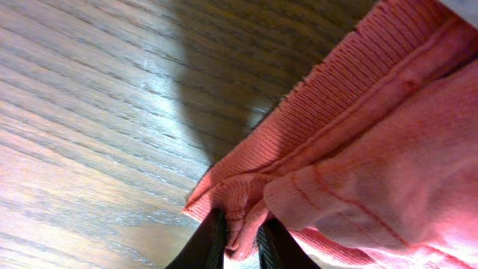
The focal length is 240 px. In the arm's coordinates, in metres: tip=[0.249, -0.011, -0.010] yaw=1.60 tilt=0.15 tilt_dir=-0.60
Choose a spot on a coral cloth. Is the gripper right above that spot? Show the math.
Coral cloth: pixel (354, 165)
Going straight down, the gripper lands at: (238, 220)
Error right in the image ≈ 0.033 m
Error up in the image ≈ 0.036 m
Image right, in the arm's axes = (cos(yaw), sin(yaw)) = (cos(1.60), sin(1.60)) = (-0.029, 1.000)
Image up, in the arm's axes = (-sin(yaw), cos(yaw)) = (-1.000, -0.029)
Move = error right × image right + error up × image up = 0.033 × (-0.029, 1.000) + 0.036 × (-1.000, -0.029) = (-0.037, 0.032) m
Target = tip + move = (0.249, -0.011) + (-0.037, 0.032) = (0.212, 0.021) m
Length of the move = √((-0.037)² + 0.032²) = 0.049 m
Lined up (within 0.02 m)? 0.049 ≥ 0.02, so no
